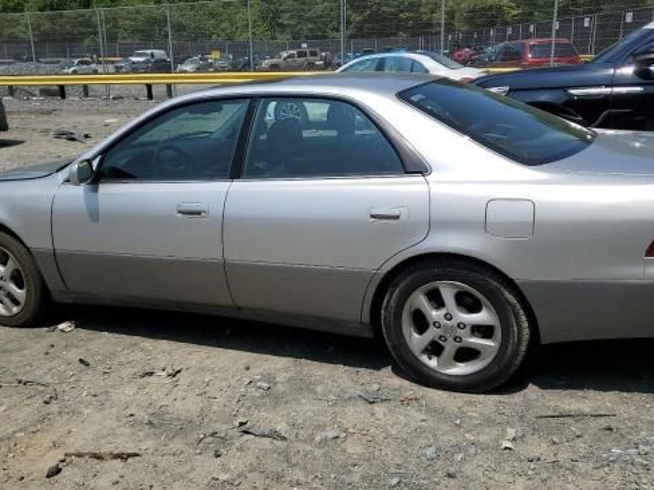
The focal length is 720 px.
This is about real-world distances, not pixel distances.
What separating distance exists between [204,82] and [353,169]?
1863cm

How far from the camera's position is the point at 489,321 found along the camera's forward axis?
3333 mm

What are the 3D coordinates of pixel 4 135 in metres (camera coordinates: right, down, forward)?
(-6.34, -2.15, 14.23)

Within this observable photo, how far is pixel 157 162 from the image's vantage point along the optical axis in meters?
4.16

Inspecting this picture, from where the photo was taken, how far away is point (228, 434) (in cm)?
333

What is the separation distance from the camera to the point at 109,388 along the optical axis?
3.84 metres

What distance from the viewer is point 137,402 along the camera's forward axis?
12.1ft

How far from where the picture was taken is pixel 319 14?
20.7 metres

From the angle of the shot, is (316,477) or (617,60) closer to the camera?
(316,477)

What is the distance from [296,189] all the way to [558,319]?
141 cm

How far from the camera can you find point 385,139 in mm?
3545

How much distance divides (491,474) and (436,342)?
2.48ft

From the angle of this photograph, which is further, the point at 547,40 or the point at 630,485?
the point at 547,40

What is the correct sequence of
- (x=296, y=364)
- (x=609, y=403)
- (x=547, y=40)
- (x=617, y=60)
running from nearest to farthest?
(x=609, y=403) < (x=296, y=364) < (x=617, y=60) < (x=547, y=40)

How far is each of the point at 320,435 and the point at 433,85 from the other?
6.60 feet

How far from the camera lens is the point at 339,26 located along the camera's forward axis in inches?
803

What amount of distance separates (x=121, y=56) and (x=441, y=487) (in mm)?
23431

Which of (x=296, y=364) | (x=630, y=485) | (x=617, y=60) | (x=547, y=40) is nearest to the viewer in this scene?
(x=630, y=485)

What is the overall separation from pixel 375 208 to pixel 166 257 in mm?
1278

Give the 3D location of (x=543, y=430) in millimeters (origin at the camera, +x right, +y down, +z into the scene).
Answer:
(949, 814, 3165)

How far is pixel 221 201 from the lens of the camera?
3834mm

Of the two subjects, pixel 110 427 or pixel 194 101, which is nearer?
pixel 110 427

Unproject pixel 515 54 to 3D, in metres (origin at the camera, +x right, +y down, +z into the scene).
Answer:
(4.86, -4.93, 18.51)
